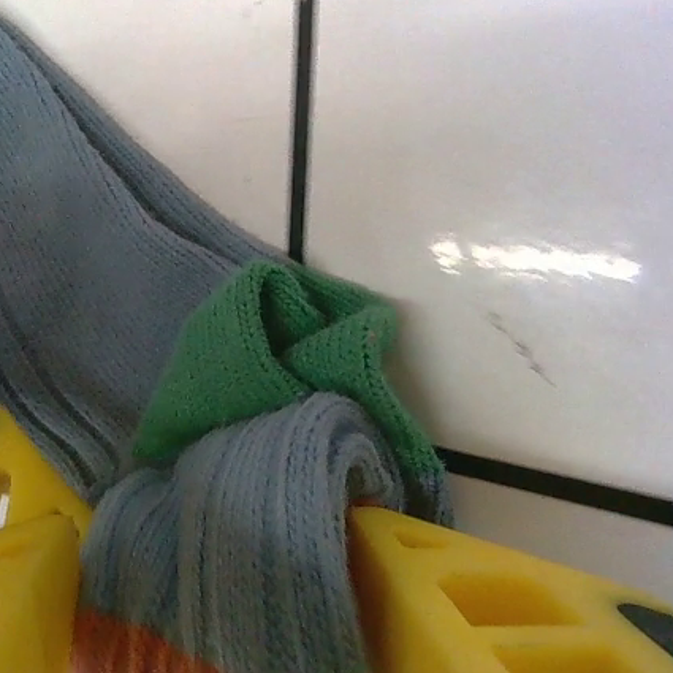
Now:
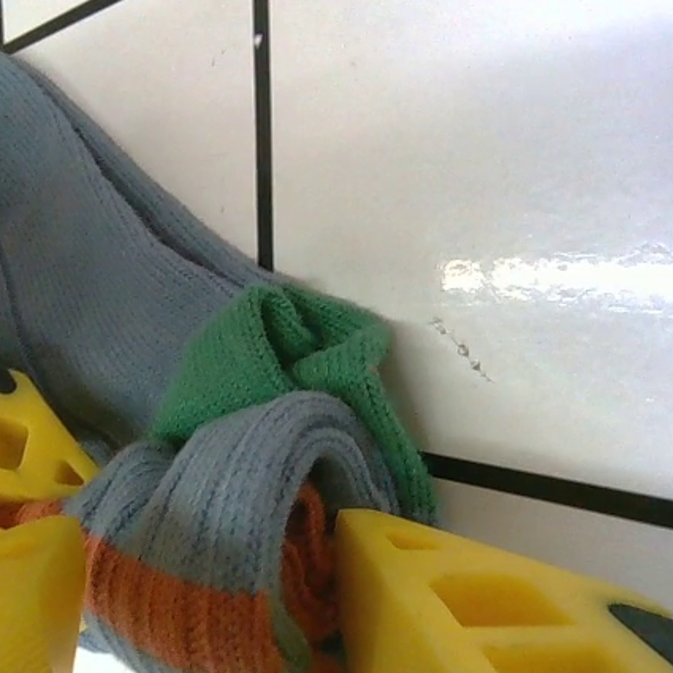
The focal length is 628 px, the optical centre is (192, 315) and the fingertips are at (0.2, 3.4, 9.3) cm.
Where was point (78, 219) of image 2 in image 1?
[60, 188]
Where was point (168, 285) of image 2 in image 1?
[164, 265]
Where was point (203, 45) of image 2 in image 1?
out of view
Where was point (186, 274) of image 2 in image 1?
[182, 254]
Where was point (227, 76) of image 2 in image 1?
[261, 32]
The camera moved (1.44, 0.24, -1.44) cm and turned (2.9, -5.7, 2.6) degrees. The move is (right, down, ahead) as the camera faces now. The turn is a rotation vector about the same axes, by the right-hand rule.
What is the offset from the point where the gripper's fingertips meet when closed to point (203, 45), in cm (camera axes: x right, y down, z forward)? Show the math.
Same point in image 1: out of view, so can't triangulate
Depth ≈ 13.2 cm
Right of the camera = (x - centre x) * depth / focal length = (203 - 192) * 13.2 / 628 = 0.2 cm
Down from the camera = (y - centre y) * depth / focal length = (45 - 315) * 13.2 / 628 = -5.7 cm
Offset = (right, down, depth) - fingertips = (0.2, -5.7, 13.2) - (0.2, 3.4, 9.3) = (0.0, -9.1, 3.9) cm
Between the fingers? no
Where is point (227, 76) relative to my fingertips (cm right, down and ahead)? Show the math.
Same point in image 1: (261, 32)
Lens distortion: small
Corrected for the turn = (261, 32) rotated by (-2.9, 5.7, -2.6) degrees = (311, 61)
Parallax in x = 311 - 227 = 84 px
Pixels from centre = 311 - 192 = 119 px
Depth = (focal length * move right - pixels from centre * move ahead) / parallax = (628 * 1.44 - 119 * (-1.44)) / 84 = (904.32 - (-171.36)) / 84 = 1075.68 / 84 = 12.8 cm
Right of the camera = (x - centre x) * depth / focal length = (227 - 192) * 12.8 / 628 = 0.7 cm
Down from the camera = (y - centre y) * depth / focal length = (76 - 315) * 12.8 / 628 = -4.9 cm
Offset = (right, down, depth) - fingertips = (0.7, -4.9, 12.8) - (0.2, 3.4, 9.3) = (0.5, -8.3, 3.5) cm
Between the fingers? no
